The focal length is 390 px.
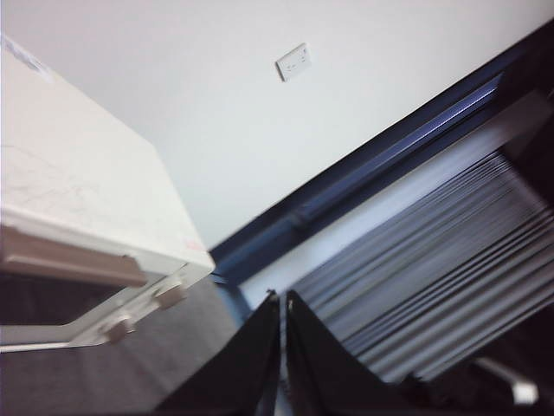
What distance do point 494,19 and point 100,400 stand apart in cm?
161.4

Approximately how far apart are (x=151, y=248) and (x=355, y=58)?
3.360ft

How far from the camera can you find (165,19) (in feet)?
2.599

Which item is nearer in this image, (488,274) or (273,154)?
(273,154)

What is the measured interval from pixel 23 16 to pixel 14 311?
1.787 feet

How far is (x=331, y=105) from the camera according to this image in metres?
1.306

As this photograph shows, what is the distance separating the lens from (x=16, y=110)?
28.7cm

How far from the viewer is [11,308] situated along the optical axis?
0.343m

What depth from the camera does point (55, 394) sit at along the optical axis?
0.428m

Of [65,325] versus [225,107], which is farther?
[225,107]

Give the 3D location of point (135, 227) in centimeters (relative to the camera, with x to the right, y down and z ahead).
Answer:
(-13.2, 1.7, 35.1)

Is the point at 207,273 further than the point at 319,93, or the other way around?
the point at 319,93

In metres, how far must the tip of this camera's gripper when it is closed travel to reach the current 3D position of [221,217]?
1.456

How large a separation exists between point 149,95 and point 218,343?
1.919ft

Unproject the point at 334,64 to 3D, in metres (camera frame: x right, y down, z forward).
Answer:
(0.151, -0.425, 1.164)

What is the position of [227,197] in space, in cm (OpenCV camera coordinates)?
(-19.9, -3.9, 138.7)

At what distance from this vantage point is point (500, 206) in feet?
8.942

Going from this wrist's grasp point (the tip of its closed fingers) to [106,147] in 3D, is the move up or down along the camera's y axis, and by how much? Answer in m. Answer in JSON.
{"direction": "up", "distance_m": 0.091}

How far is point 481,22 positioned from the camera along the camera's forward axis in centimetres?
137.5

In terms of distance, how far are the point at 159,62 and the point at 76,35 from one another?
0.175 m

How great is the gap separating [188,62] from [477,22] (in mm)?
1048

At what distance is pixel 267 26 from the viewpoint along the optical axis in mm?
936

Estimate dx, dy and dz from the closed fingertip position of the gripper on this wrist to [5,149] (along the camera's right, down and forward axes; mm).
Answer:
(-177, -67, 126)

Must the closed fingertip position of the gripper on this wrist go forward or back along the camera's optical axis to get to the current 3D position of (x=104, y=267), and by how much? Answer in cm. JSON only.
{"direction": "forward", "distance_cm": 16.9}

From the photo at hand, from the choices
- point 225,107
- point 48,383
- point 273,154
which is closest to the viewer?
point 48,383

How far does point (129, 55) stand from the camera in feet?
2.641

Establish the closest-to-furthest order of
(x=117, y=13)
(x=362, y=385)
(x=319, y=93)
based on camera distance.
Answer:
(x=362, y=385), (x=117, y=13), (x=319, y=93)
